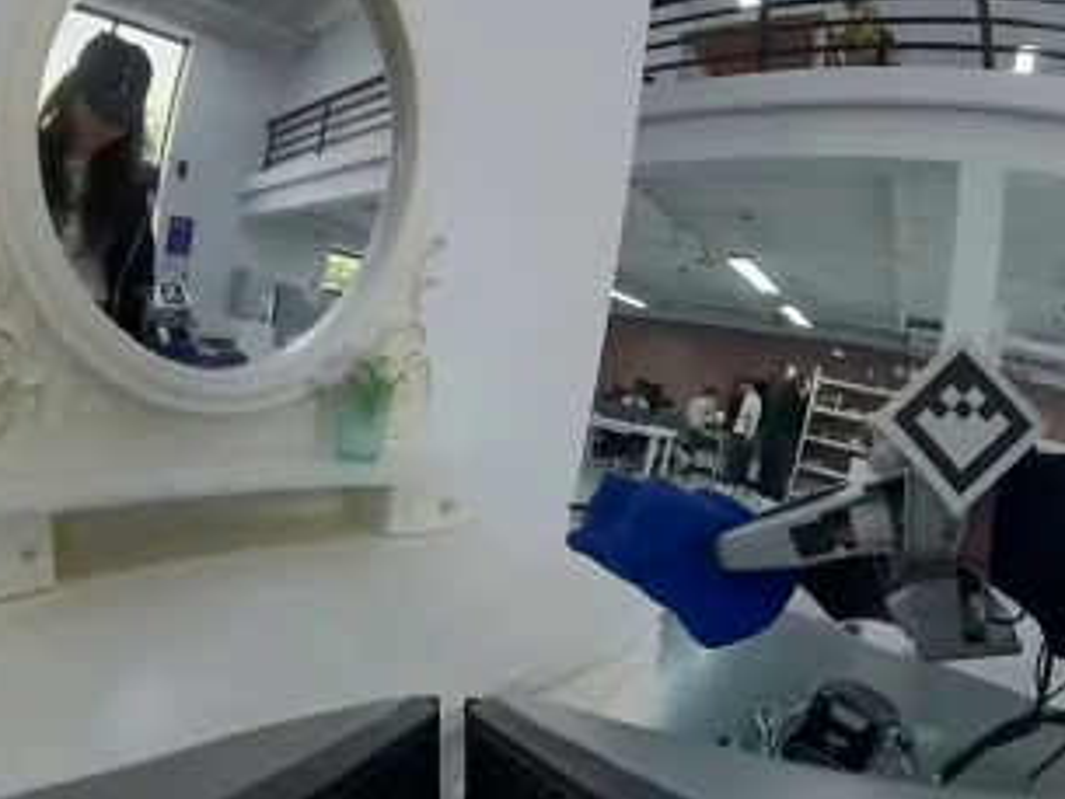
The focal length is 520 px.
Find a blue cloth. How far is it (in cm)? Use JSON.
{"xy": [658, 535], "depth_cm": 31.3}
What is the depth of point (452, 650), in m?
0.46
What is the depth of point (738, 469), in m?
5.37
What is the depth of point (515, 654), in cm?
46.8
